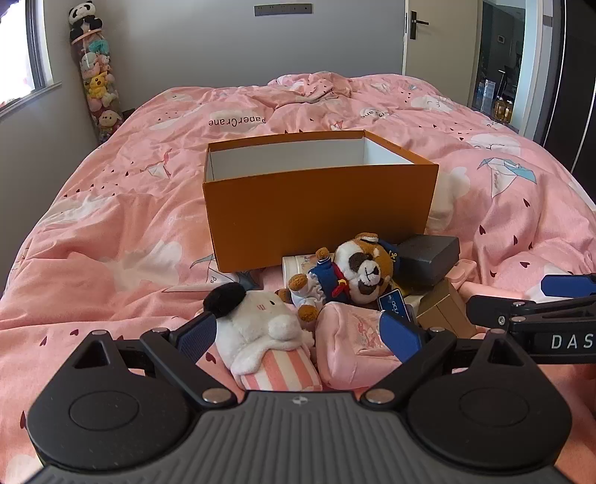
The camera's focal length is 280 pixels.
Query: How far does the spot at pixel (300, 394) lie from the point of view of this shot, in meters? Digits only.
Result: 0.061
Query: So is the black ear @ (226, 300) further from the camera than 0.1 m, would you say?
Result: Yes
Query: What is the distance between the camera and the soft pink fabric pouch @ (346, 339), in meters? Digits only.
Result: 0.218
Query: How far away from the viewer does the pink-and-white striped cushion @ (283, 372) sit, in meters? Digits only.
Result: 0.188
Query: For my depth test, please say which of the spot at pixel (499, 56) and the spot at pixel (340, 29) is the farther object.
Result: spot at pixel (499, 56)
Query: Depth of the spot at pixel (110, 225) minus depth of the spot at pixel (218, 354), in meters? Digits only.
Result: 0.165
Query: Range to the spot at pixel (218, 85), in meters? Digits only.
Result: 1.820
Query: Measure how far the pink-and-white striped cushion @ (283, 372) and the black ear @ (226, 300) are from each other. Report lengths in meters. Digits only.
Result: 0.070
